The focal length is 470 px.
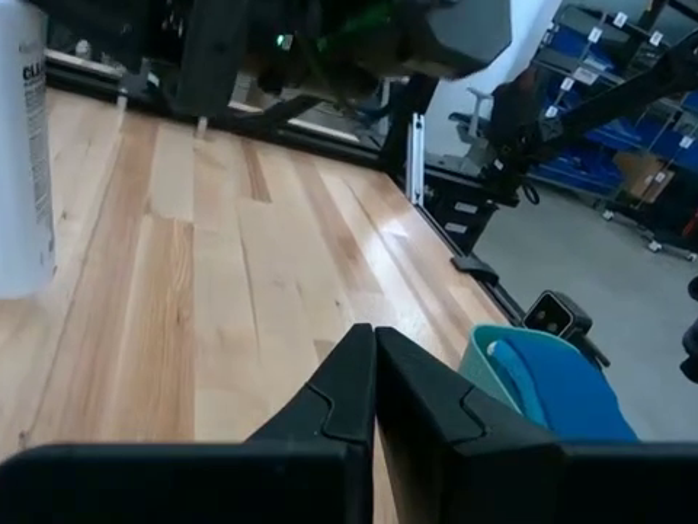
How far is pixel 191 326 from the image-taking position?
1.060ft

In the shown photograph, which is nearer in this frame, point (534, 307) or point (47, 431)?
point (47, 431)

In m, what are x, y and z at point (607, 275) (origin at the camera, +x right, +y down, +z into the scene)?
(1.868, 0.101, 3.455)

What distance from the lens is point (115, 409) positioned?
0.25m

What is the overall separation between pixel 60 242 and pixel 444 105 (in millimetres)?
4614

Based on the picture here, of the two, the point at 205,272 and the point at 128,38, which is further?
the point at 205,272

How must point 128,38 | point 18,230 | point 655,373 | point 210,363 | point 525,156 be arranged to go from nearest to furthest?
point 128,38, point 18,230, point 210,363, point 525,156, point 655,373

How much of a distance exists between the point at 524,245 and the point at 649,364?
1.17 meters

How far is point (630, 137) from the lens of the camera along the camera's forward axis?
4773mm

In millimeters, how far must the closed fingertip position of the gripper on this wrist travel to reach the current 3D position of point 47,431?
201

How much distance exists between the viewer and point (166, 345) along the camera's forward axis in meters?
0.30

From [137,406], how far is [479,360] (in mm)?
207

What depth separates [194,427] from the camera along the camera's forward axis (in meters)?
0.26

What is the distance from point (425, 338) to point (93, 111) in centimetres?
50.1

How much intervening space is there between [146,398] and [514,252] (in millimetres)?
3187

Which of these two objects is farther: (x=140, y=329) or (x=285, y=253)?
(x=285, y=253)

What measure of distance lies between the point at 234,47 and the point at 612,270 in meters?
3.98

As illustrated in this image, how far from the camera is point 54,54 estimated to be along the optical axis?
0.68 metres

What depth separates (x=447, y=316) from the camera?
465mm

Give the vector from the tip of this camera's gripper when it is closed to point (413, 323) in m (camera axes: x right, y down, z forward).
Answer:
(0.052, 0.036, 0.323)

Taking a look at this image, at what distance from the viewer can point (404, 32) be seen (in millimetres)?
210

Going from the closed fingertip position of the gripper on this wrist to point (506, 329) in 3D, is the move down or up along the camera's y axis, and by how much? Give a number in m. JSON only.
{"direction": "down", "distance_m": 0.028}

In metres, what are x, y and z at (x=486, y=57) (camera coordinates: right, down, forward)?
(0.063, -0.094, 0.220)

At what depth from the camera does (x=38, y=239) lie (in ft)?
0.82

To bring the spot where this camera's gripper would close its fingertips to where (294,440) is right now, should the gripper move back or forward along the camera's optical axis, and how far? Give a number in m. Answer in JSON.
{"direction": "back", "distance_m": 0.053}

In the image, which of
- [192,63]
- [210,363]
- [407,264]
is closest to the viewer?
[192,63]

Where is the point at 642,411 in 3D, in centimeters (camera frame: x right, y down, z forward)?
(127.3, 64.9, 206.5)
